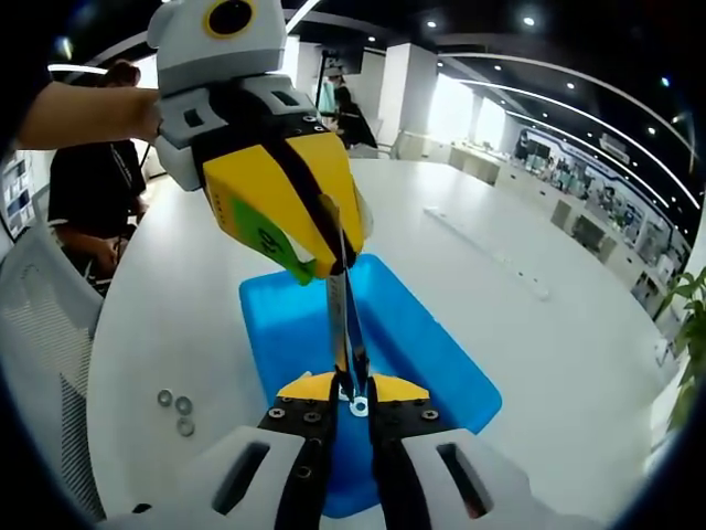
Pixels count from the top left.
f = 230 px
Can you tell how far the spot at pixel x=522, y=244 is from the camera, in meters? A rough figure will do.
About 0.42 m.

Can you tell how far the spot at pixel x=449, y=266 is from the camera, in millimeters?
About 309 mm.

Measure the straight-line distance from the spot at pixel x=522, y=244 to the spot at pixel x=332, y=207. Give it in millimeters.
About 522 mm.

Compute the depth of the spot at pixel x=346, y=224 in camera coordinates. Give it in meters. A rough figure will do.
About 0.07 m.

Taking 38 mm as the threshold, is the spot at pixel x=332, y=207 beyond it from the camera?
Yes.

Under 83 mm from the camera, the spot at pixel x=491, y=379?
No.

